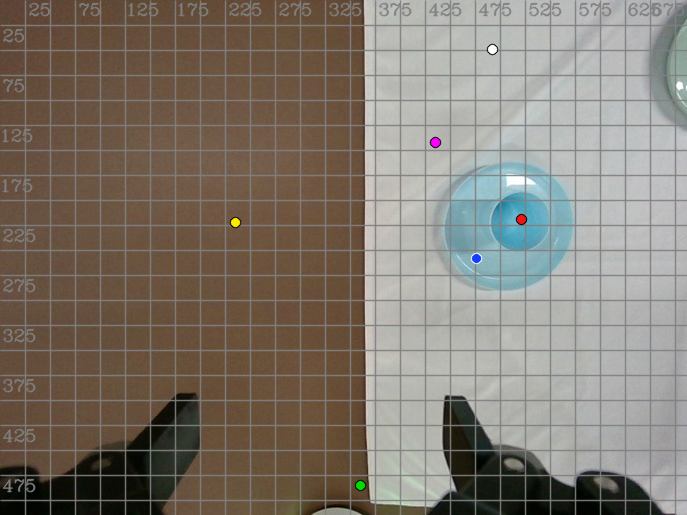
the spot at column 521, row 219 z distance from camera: 23 inches
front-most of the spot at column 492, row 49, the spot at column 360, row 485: the spot at column 492, row 49
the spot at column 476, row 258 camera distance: 24 inches
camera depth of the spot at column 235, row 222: 24 inches
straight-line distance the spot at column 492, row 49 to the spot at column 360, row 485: 27 inches
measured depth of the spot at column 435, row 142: 23 inches
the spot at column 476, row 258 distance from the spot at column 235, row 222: 14 inches
